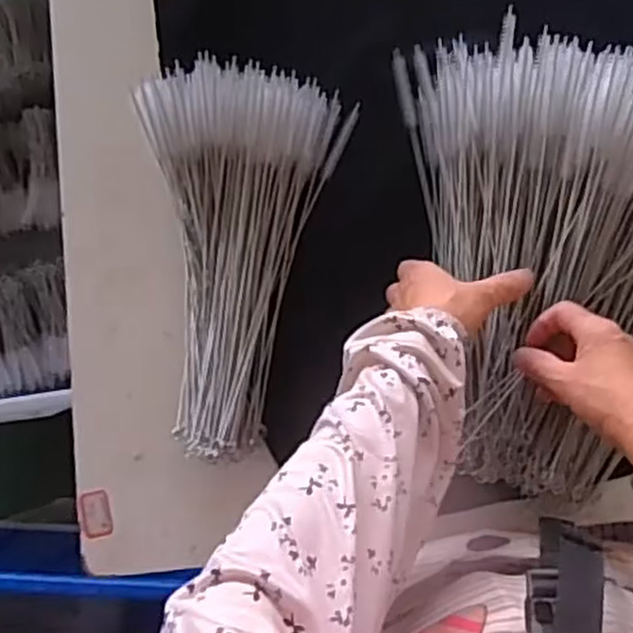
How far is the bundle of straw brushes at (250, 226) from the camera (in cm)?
61.8
